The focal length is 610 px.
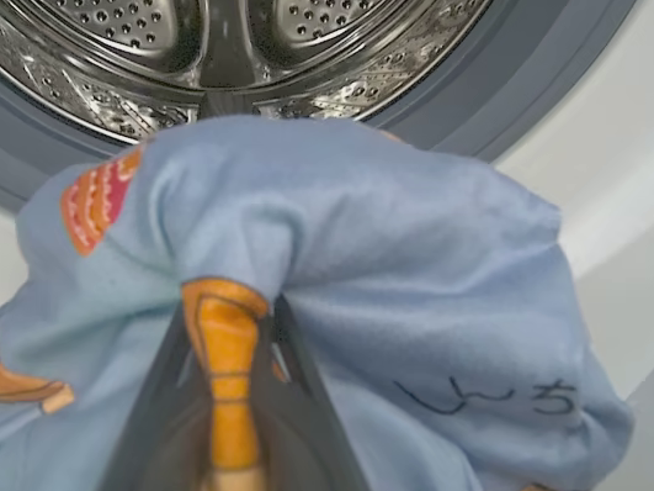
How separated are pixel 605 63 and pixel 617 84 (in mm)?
13

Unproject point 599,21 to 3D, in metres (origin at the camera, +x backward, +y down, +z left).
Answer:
(-0.247, -0.088, -0.106)

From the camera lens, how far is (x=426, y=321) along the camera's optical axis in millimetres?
116

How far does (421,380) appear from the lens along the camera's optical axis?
0.399ft

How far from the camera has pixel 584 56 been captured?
0.845ft

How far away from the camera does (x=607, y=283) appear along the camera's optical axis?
336 millimetres

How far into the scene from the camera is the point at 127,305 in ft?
0.332

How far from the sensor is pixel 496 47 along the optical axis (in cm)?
27.3

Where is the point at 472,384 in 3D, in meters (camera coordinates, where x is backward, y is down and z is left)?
(-0.123, 0.026, -0.027)

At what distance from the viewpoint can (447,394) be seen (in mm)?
124

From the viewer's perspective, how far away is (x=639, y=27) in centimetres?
25.6

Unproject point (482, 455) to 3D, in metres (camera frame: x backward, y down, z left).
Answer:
(-0.134, 0.043, -0.031)

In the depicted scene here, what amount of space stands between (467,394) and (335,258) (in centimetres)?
4.1

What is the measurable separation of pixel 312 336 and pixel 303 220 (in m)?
0.023

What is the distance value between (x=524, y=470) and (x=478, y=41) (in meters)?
0.202

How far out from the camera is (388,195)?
0.105m
